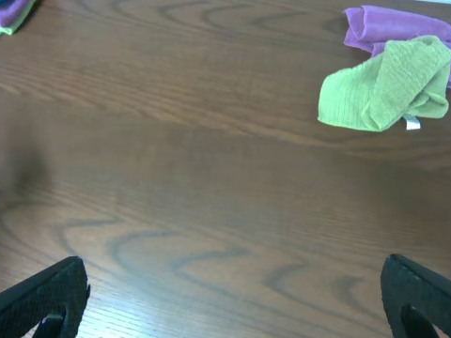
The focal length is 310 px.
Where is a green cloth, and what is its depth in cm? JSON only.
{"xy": [394, 85], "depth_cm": 45.5}
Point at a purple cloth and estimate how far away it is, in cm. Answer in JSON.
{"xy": [379, 24], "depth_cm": 50.0}
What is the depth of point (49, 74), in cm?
58.5
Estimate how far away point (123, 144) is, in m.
0.516
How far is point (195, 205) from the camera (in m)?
0.468
